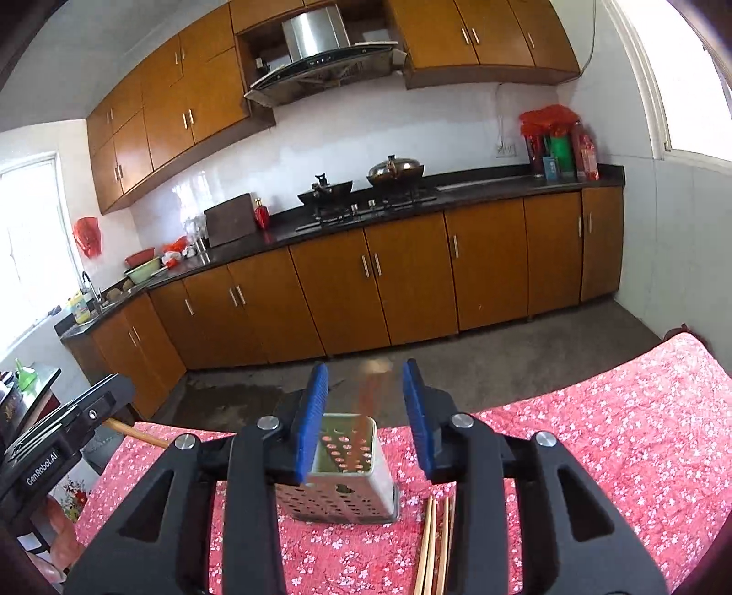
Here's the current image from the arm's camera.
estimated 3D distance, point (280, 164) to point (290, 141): 0.17 m
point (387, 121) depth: 1.53 m
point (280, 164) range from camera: 1.68 m
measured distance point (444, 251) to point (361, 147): 0.90 m
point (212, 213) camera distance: 1.78 m
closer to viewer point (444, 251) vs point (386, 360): point (444, 251)
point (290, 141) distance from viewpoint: 1.62 m
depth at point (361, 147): 1.61 m
